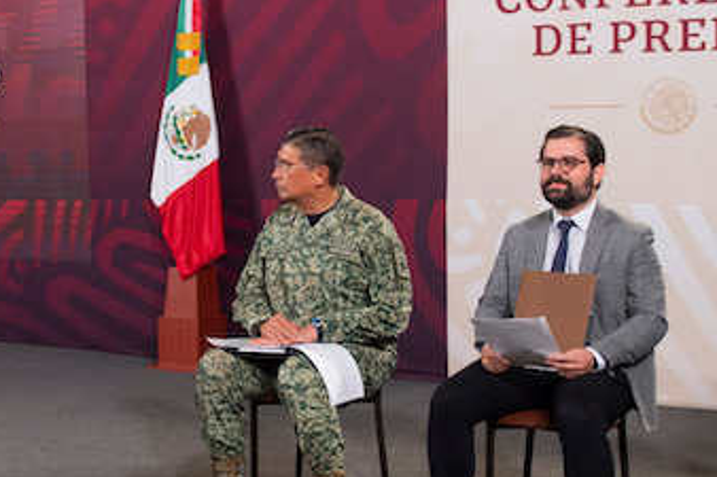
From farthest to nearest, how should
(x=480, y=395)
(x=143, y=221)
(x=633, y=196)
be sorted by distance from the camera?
(x=143, y=221) > (x=633, y=196) > (x=480, y=395)

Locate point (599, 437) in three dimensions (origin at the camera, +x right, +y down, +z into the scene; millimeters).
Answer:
(538, 448, 2994)

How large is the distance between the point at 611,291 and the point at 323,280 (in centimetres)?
74

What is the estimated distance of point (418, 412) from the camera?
17.7 ft

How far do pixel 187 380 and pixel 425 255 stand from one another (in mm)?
1260

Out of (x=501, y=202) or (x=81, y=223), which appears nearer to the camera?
(x=501, y=202)

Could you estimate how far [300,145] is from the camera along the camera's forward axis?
3437 mm

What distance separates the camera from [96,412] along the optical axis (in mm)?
5297

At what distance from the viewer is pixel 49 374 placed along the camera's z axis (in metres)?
6.28

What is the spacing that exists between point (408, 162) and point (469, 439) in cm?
311

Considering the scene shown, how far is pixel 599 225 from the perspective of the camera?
328 centimetres

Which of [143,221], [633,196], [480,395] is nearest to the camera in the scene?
[480,395]

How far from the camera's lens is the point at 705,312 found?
5.51 meters

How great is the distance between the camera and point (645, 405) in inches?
125

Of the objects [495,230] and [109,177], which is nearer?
[495,230]

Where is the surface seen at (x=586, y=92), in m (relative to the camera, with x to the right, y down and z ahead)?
(0.96, -0.62, 5.68)

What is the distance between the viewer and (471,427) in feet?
10.5

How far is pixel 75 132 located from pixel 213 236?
1.28 meters

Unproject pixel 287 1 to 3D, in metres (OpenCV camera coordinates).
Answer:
(-0.35, -1.16, 6.48)

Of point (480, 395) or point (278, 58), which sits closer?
point (480, 395)

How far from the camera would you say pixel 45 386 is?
19.4 feet

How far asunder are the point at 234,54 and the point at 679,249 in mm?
2428

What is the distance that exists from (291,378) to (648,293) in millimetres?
884
